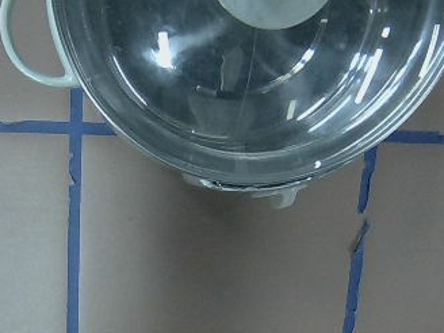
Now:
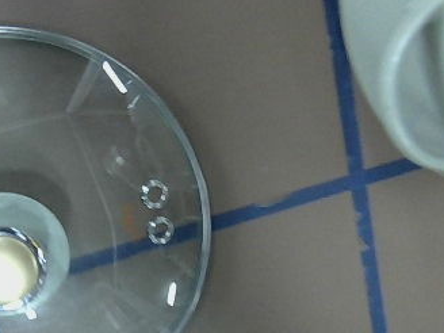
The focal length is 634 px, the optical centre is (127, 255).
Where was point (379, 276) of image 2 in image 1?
[80, 210]
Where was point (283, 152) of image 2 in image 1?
[26, 89]
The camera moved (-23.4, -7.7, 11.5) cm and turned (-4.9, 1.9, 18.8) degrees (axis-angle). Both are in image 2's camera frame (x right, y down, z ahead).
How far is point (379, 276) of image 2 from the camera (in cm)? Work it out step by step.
In image 1: (80, 210)
Lens distortion: small
With the camera's turn undone = (80, 210) rotated by (4.9, -1.9, -18.8) degrees = (38, 177)
Shift in x = 38 − 379 = -341 px
Pixels from centre = 38 − 127 = -89 px
Depth = (focal length × move right − pixels from centre × move ahead) ÷ shift = (634 × (-23.4) − (-89) × 11.5) ÷ (-341) = (-14835.6 − (-1023.5)) ÷ (-341) = -13812.1 ÷ (-341) = 40.5 cm
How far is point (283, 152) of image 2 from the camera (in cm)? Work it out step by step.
In image 1: (26, 89)
Lens distortion: small
With the camera's turn undone = (26, 89) rotated by (4.9, -1.9, -18.8) degrees = (-57, 76)
Shift in x = -57 − 283 = -340 px
Pixels from centre = -57 − 127 = -184 px
Depth = (focal length × move right − pixels from centre × move ahead) ÷ shift = (634 × (-23.4) − (-184) × 11.5) ÷ (-340) = (-14835.6 − (-2116)) ÷ (-340) = -12719.6 ÷ (-340) = 37.4 cm
